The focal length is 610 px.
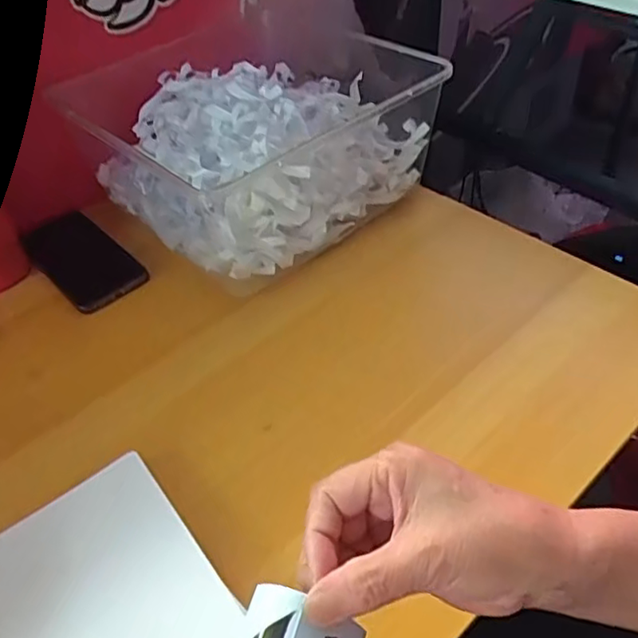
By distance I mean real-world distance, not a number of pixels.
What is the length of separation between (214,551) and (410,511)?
0.578ft

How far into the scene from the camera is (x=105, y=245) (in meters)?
0.64

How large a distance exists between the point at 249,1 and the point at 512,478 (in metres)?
0.59

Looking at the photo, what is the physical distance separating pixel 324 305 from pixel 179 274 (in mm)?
153

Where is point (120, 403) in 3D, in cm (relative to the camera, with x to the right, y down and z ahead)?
(-16.7, 7.0, 51.2)

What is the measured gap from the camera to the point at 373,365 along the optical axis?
1.680 ft

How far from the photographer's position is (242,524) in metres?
0.41

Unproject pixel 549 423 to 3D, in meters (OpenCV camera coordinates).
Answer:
(0.180, 0.082, 0.479)

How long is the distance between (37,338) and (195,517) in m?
0.26

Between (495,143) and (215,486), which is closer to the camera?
(215,486)

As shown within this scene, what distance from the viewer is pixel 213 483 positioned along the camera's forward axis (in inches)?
17.43

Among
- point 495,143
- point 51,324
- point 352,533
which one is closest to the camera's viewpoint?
point 352,533

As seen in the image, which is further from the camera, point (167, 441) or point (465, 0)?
point (465, 0)

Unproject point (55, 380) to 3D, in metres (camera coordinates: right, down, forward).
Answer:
(-0.229, 0.054, 0.531)

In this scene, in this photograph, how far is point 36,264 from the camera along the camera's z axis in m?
0.63

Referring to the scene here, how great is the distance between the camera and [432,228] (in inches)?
24.29

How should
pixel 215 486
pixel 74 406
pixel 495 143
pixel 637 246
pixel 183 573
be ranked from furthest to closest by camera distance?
pixel 495 143 → pixel 637 246 → pixel 74 406 → pixel 215 486 → pixel 183 573

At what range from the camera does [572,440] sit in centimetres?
47.0

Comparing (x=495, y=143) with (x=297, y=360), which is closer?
(x=297, y=360)

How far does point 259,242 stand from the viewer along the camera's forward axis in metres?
0.57

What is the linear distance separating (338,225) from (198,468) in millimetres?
290

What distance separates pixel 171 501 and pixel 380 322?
23.3 centimetres

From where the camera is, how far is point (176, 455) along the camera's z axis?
0.47 metres
